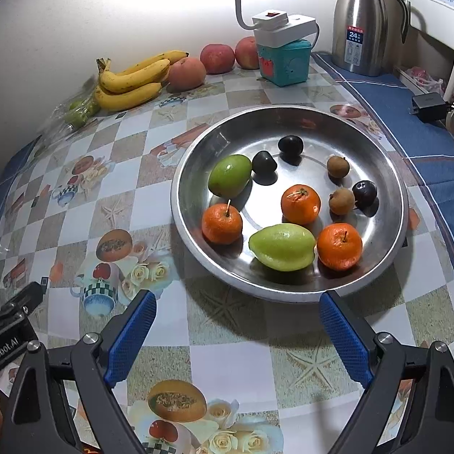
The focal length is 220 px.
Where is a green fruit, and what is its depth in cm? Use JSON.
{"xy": [284, 246], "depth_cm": 16.6}
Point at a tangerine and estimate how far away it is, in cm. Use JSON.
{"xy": [221, 223], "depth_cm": 18.7}
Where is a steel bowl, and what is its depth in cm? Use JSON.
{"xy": [248, 132], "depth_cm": 26.0}
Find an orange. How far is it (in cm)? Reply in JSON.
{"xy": [338, 246], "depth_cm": 16.1}
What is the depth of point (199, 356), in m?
0.166
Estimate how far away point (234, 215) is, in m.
0.193
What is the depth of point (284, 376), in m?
0.148
